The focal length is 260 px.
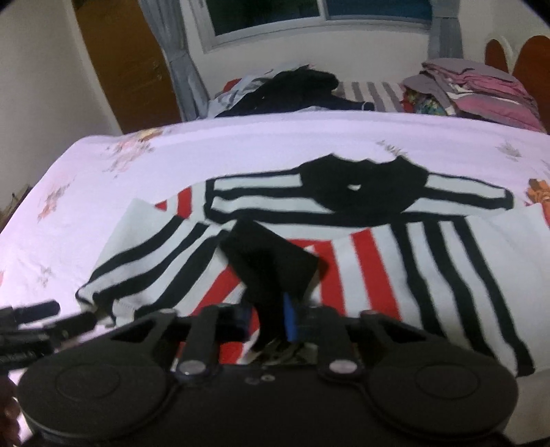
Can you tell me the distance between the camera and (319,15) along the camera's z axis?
1.212 m

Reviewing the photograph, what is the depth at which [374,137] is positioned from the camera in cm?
34.2

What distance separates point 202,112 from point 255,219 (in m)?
1.832

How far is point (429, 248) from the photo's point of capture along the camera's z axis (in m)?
0.194

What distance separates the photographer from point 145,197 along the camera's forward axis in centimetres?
36.2

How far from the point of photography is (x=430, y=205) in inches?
9.14

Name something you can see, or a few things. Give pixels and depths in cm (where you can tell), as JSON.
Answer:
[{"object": "black cuff", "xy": [272, 271]}, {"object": "shirt", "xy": [344, 247], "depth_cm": 20.4}]

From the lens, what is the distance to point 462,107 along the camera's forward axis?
587 millimetres

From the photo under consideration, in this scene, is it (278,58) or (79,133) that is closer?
(278,58)

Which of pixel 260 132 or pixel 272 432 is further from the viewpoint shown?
pixel 260 132

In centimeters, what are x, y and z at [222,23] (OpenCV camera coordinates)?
(-34.6, -153.7, 137.4)

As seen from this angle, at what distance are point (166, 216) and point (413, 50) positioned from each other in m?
1.825

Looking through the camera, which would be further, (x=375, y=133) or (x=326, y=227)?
(x=375, y=133)

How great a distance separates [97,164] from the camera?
1.683ft

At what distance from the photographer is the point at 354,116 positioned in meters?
0.398

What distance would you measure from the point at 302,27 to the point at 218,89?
79.9 cm

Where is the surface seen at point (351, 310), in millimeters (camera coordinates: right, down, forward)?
(57, 54, 168)

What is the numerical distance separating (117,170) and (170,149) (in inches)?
5.11
